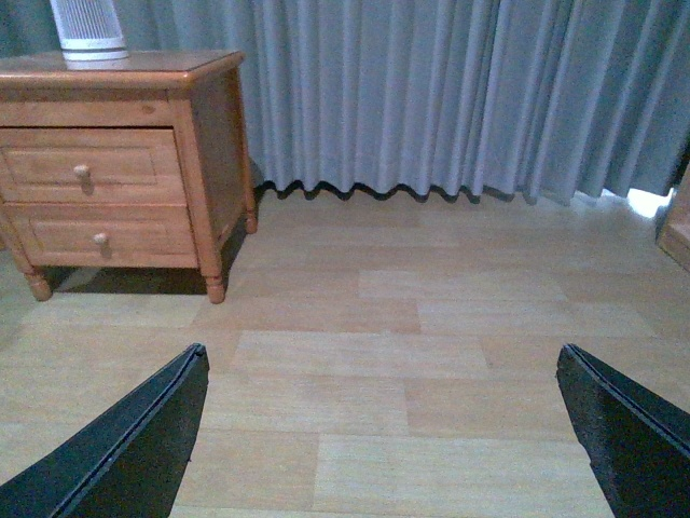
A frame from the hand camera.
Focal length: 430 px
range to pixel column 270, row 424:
0.715 m
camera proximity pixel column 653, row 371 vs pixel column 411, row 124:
pixel column 653, row 371
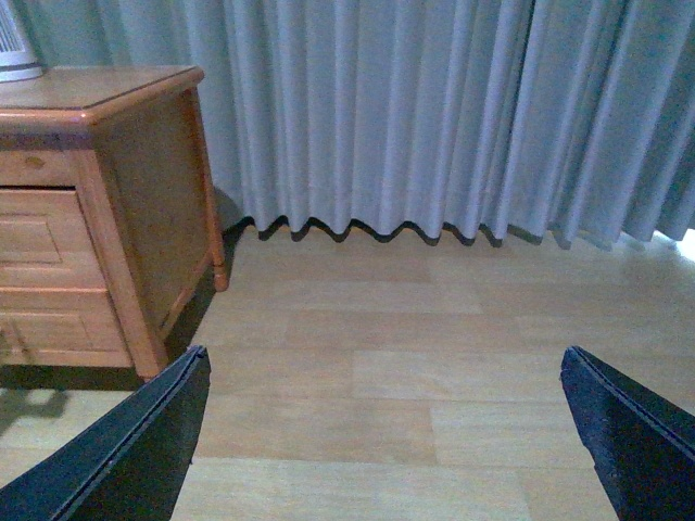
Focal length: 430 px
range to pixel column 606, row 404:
0.084 m
